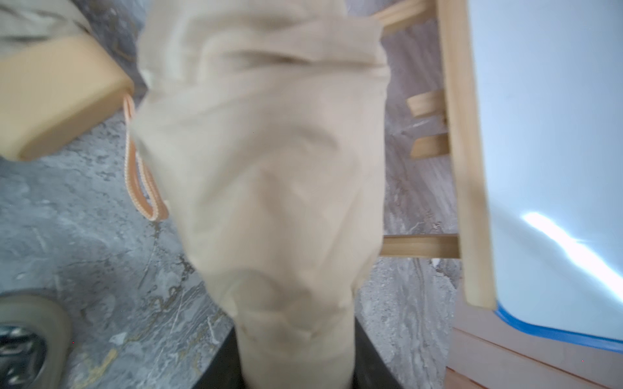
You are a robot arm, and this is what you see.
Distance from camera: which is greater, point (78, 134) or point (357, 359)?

point (78, 134)

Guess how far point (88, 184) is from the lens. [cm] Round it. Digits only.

10

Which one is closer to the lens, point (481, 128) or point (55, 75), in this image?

point (55, 75)

